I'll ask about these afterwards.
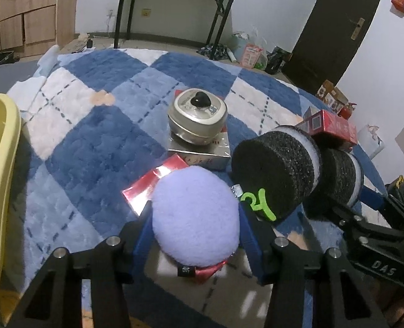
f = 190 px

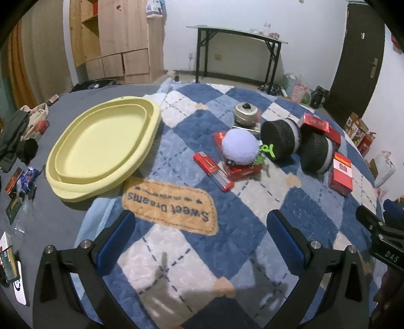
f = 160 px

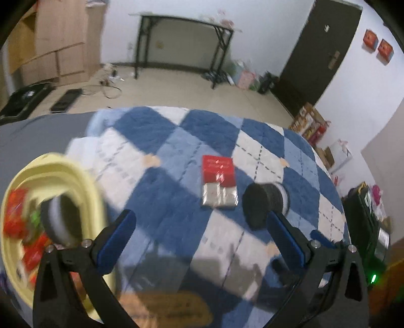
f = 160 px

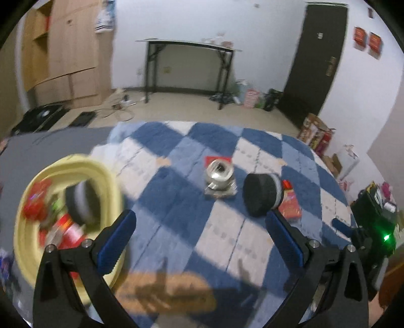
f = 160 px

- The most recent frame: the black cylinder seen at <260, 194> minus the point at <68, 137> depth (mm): -94
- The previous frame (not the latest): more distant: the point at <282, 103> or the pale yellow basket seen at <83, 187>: point at <282, 103>
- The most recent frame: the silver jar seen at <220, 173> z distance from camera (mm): 247
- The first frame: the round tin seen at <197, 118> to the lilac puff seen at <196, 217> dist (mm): 74
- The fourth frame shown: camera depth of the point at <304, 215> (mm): 266
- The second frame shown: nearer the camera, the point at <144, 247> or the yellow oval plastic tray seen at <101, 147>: point at <144, 247>
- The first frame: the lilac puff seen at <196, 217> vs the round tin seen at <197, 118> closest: lilac puff
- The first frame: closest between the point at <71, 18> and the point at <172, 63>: point at <172, 63>
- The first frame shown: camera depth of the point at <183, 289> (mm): 117
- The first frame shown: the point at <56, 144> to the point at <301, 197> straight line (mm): 218
